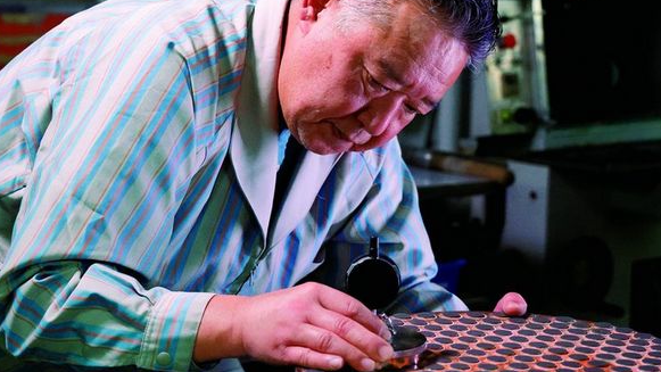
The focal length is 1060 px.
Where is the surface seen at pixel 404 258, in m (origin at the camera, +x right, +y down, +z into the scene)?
(0.13, 0.13, 1.89)

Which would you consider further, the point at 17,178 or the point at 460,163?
the point at 460,163

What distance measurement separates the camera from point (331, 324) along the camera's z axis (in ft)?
4.42

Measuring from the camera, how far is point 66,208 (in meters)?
1.35

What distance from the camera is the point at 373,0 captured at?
4.80 ft

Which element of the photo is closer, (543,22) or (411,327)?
(411,327)

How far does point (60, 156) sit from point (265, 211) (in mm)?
388

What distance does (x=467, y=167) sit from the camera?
3.27 metres

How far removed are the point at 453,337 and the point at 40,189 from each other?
636 millimetres

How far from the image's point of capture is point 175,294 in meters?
1.39

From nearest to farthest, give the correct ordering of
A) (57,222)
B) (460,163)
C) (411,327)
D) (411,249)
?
(57,222)
(411,327)
(411,249)
(460,163)

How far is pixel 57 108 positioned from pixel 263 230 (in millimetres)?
391

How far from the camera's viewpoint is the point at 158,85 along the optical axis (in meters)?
1.42

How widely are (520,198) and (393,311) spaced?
66.1 inches

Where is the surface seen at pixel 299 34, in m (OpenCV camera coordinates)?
(-0.04, -0.22, 1.55)

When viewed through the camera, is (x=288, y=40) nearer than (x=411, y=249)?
Yes

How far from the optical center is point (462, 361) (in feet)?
4.85

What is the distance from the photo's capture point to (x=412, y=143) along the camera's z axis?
12.4ft

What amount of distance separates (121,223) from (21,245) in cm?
13

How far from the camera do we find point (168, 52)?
145 centimetres

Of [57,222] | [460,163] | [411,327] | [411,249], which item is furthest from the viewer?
[460,163]

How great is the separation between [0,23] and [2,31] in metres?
0.02

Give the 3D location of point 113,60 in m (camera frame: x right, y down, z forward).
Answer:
(-0.30, -0.17, 1.43)
